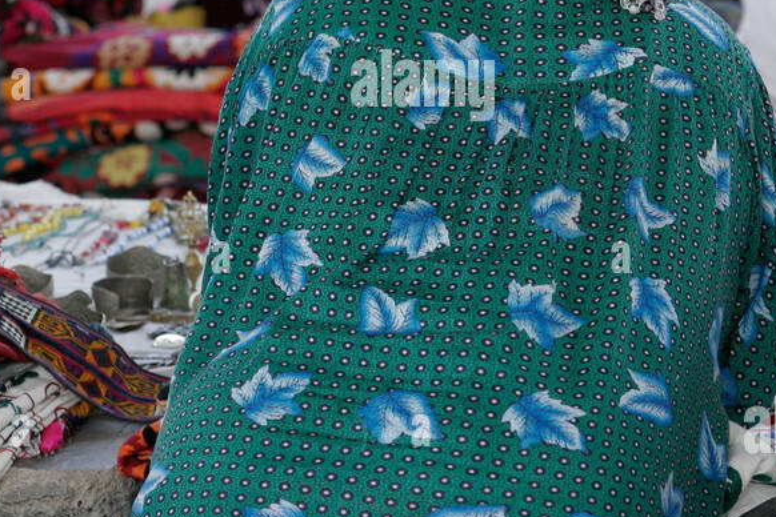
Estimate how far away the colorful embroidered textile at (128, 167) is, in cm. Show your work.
Opposite edges: (44, 175), (208, 175)
True size ~ 35.3 cm
Size in the image = 208 - 44 = 164 px
Focal length ~ 1930 px
Depth = focal length * true size / size in the image = 1930 * 35.3 / 164 = 415.4 cm
